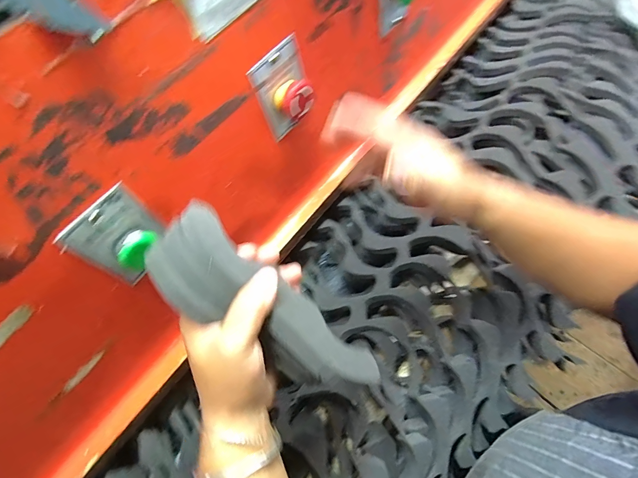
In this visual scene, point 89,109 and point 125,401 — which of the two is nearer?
point 89,109

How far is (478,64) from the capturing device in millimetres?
616

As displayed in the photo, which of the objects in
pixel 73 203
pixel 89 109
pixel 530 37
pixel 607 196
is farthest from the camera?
pixel 530 37

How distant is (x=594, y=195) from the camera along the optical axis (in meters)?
0.455

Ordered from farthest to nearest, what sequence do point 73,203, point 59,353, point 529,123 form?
point 529,123 > point 59,353 > point 73,203

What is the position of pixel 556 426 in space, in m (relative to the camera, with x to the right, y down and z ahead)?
(0.168, 0.133, 0.239)

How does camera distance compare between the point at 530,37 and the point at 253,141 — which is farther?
the point at 530,37

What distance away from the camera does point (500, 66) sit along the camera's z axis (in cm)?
60.0

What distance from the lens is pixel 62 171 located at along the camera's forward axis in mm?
235

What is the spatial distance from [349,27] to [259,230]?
26.6cm

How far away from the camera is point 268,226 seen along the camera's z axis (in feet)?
1.487

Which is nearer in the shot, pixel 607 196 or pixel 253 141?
pixel 253 141

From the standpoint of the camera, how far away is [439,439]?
14.89 inches

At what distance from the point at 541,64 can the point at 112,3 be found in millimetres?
646

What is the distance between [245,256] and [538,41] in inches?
26.98

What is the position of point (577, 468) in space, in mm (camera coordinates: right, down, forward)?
(157, 140, 205)

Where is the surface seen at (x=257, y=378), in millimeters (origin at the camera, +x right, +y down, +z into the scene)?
(-43, 98, 236)

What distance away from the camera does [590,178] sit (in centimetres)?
46.4

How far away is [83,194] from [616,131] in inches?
25.76

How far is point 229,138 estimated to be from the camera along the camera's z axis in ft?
1.114

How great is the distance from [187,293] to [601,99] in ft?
2.085

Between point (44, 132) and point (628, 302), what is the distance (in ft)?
1.530

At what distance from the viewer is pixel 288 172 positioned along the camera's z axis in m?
0.428
